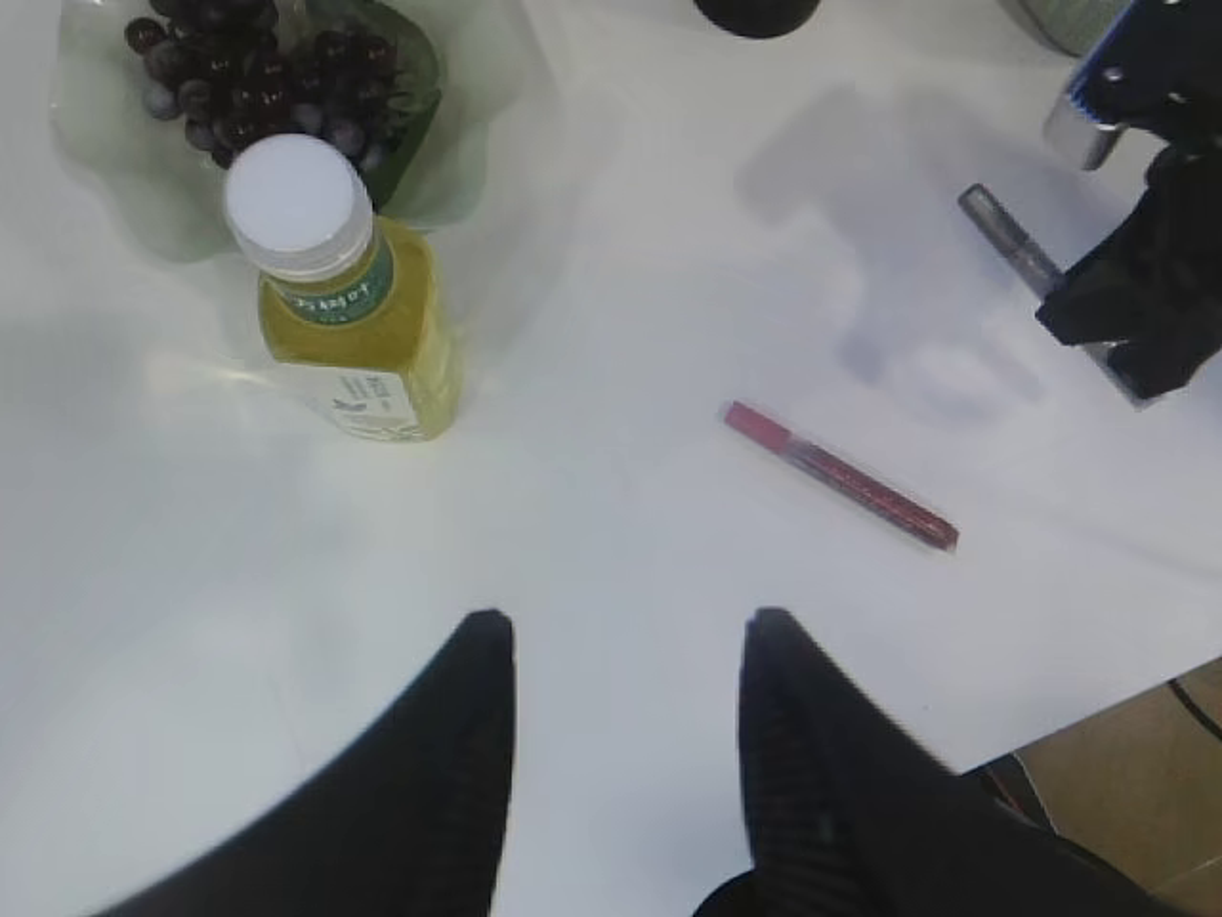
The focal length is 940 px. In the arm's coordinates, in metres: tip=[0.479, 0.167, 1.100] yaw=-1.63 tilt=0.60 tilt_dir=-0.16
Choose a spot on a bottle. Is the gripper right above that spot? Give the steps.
Bottle: at (350, 304)
Spot straight below the gripper: (570, 650)
Offset right in the picture: about -0.079 m
Offset up in the picture: about 0.113 m
Picture right, in the arm's axes = (cos(yaw), sin(yaw)) = (cos(-1.63), sin(-1.63)) = (-0.059, -0.998)
Picture up, in the arm's axes = (-sin(yaw), cos(yaw)) = (0.998, -0.059)
Move = offset right * picture right + offset up * picture up = -0.079 * (-0.059, -0.998) + 0.113 * (0.998, -0.059) = (0.117, 0.072) m
Goal = tip + move = (0.479, 0.167) + (0.117, 0.072) = (0.596, 0.239) m
Length of the move = sqrt(0.117^2 + 0.072^2) = 0.137 m
Lined up (within 0.02 m)? 0.137 >= 0.02, so no
